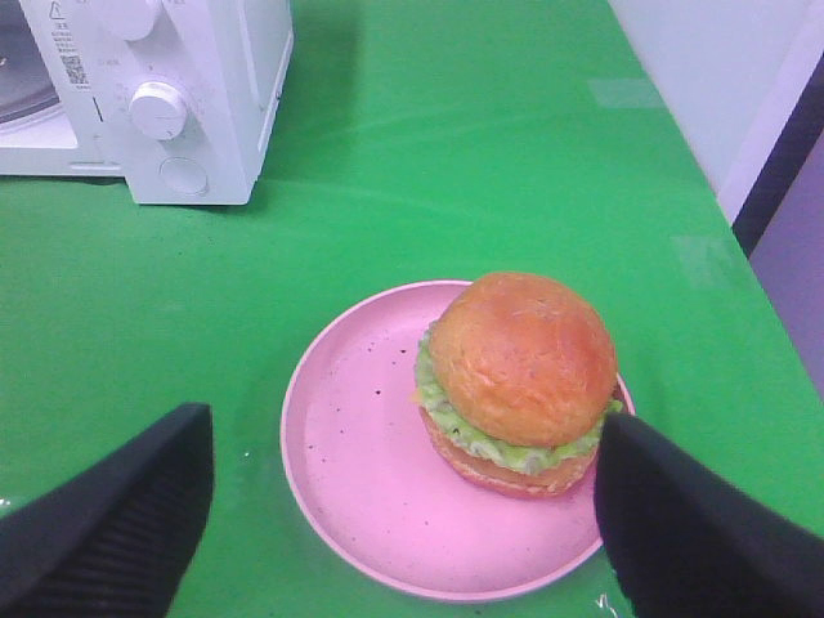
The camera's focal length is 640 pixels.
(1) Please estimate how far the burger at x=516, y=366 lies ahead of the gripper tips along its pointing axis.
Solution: 187mm
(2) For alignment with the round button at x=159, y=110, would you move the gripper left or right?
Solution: Left
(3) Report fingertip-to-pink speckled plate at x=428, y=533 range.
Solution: 257mm
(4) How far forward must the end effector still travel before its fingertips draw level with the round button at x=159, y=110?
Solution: 366mm
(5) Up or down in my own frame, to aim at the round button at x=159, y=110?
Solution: Up
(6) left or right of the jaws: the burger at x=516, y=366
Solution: Right
